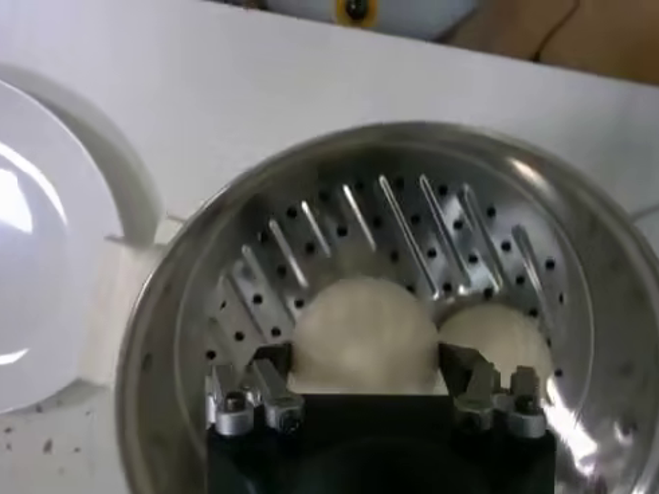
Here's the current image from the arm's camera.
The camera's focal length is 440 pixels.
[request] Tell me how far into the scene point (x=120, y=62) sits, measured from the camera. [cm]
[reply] The depth is 39.7 cm.
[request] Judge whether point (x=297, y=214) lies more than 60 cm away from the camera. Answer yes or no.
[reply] No
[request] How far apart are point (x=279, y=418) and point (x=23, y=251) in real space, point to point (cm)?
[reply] Straight line: 39.2 cm.
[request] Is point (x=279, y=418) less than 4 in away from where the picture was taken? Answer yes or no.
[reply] No
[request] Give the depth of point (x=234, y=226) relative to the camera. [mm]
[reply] The depth is 272 mm.
